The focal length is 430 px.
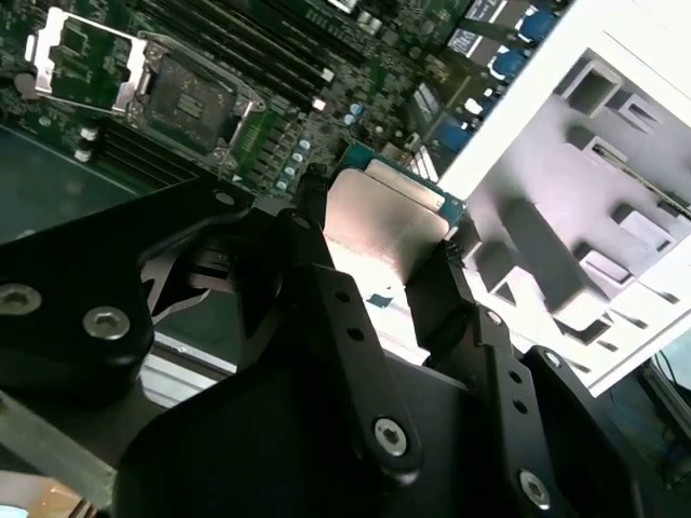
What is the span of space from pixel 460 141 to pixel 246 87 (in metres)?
0.183

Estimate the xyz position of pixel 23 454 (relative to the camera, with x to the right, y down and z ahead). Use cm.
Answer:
(-4.5, 2.8, 5.9)

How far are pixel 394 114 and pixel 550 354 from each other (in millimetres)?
261

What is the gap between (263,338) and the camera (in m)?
0.094

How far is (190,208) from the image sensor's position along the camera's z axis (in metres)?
0.097

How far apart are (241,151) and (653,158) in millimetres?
344

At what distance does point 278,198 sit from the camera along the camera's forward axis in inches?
14.67

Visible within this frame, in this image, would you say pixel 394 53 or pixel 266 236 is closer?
pixel 266 236

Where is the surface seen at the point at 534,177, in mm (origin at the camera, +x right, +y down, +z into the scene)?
(166, -69, 370)

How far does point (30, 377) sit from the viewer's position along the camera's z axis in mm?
57

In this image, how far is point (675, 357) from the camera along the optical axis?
139.0cm

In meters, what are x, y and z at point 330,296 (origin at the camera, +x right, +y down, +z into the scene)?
(-0.002, 0.008, 0.083)

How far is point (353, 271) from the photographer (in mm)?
152

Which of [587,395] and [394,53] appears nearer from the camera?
[587,395]

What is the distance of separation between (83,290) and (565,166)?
0.384 meters

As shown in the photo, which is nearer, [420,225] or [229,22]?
[420,225]

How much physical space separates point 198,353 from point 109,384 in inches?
8.65

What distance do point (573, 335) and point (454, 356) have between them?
371mm

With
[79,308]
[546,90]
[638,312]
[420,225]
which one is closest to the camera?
[79,308]

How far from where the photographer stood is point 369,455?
0.191ft

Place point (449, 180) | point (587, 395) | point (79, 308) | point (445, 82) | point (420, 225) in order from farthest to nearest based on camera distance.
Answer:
point (445, 82)
point (449, 180)
point (420, 225)
point (587, 395)
point (79, 308)

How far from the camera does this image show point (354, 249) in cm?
14.7

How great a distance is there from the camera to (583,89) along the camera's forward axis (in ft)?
1.022
